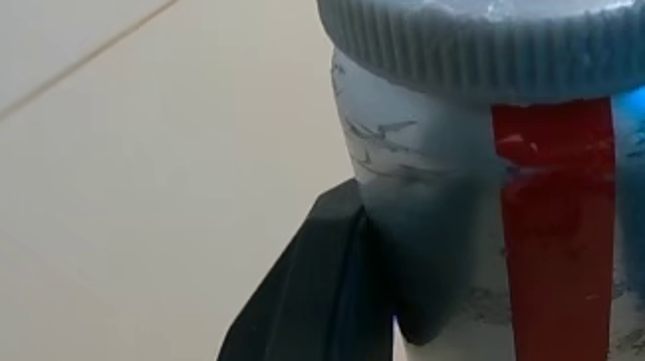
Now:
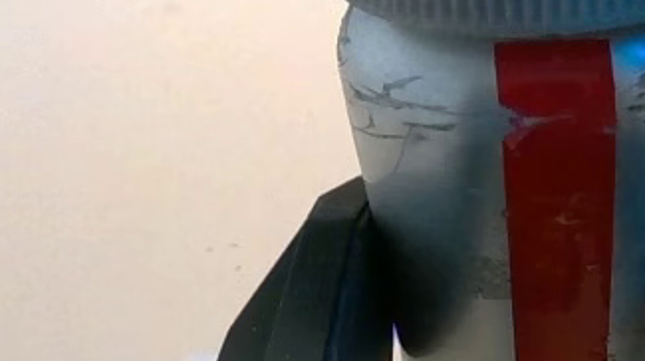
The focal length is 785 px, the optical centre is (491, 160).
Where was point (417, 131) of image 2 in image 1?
moved
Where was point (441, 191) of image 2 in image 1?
moved
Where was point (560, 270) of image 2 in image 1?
moved
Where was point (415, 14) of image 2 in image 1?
moved
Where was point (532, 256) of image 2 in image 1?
moved
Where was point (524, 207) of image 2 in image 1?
moved
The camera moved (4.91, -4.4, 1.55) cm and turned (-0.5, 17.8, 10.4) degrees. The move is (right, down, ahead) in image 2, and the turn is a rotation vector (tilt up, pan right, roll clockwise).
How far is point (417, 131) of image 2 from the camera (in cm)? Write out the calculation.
Match in image 1: it moved, so can't triangulate
Estimated depth ~ 9.9 cm
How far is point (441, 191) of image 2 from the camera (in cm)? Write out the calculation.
Match in image 1: it moved, so can't triangulate
Estimated depth ~ 10.1 cm
